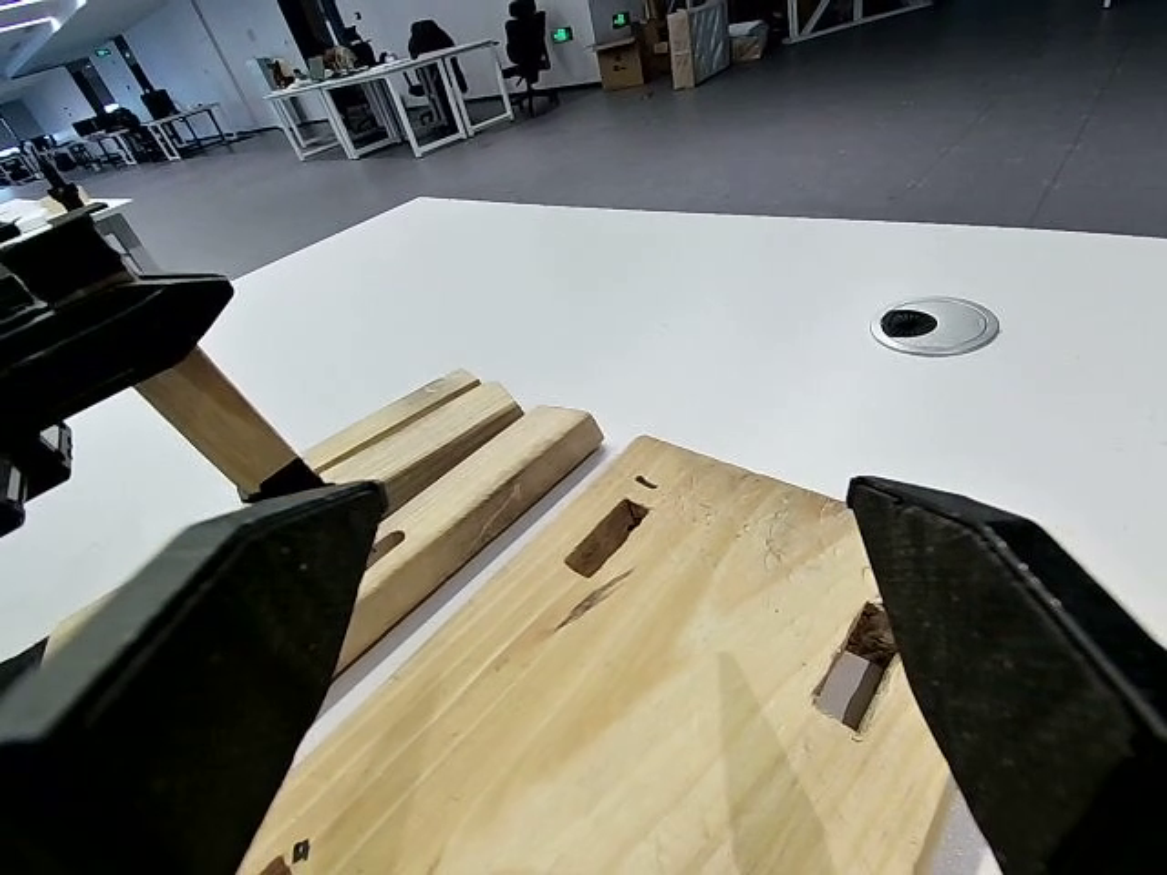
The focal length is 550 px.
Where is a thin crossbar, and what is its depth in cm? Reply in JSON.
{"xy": [219, 425], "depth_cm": 22.1}
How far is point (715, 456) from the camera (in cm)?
24.6
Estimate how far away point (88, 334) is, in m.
0.176
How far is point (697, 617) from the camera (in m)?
0.157
